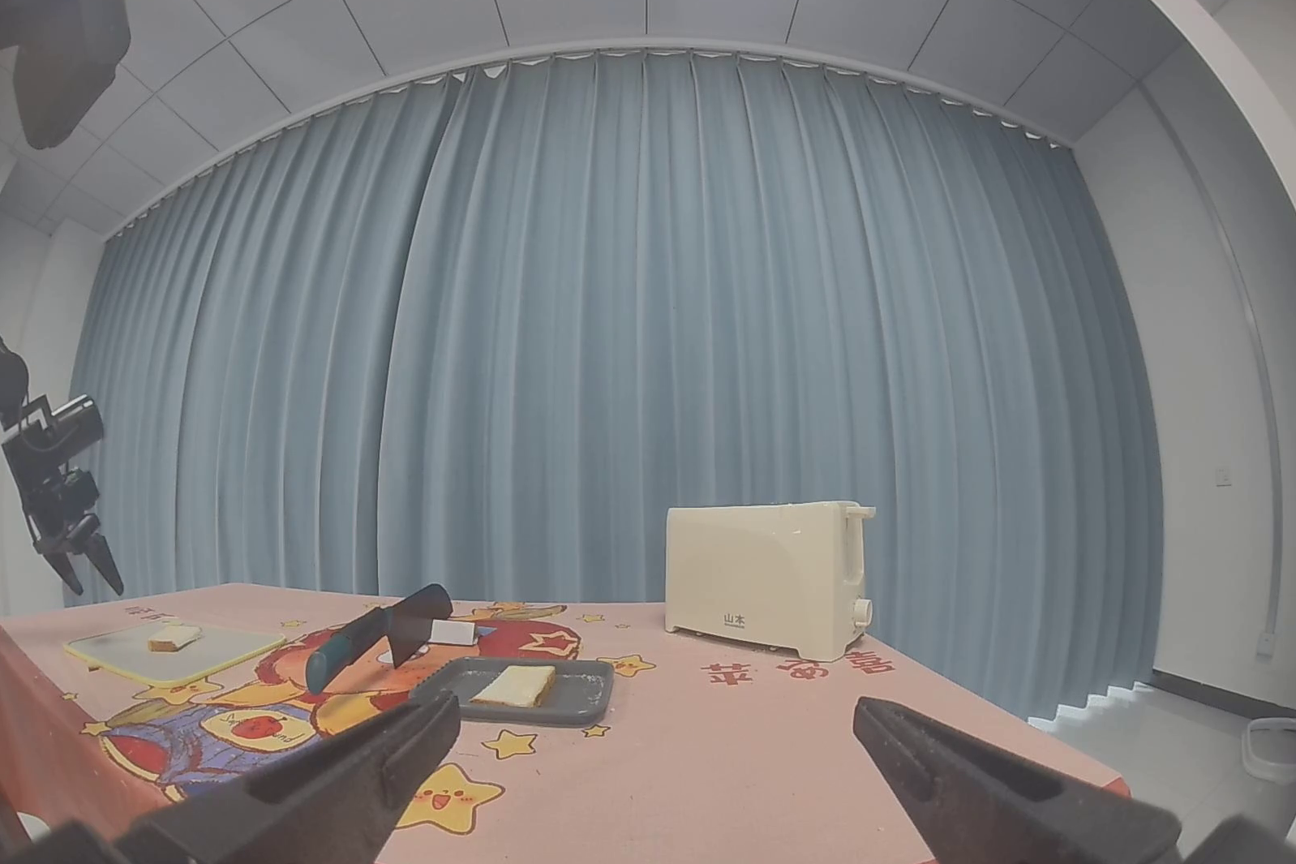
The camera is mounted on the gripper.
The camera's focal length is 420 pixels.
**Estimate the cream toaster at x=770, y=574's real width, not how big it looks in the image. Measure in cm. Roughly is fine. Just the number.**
15

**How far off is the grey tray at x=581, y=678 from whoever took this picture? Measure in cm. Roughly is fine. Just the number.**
37

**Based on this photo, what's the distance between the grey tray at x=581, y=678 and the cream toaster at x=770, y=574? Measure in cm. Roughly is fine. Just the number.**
22

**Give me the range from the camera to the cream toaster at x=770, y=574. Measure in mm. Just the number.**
430

